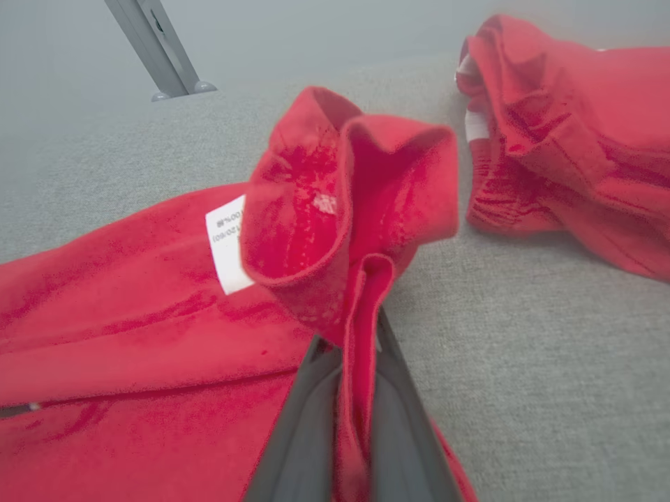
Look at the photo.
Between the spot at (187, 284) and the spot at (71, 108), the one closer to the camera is the spot at (187, 284).
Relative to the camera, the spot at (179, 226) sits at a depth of 16 cm.
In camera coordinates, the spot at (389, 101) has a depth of 24 cm.
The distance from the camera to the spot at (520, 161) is 11 cm.
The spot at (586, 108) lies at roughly 10 cm from the camera.
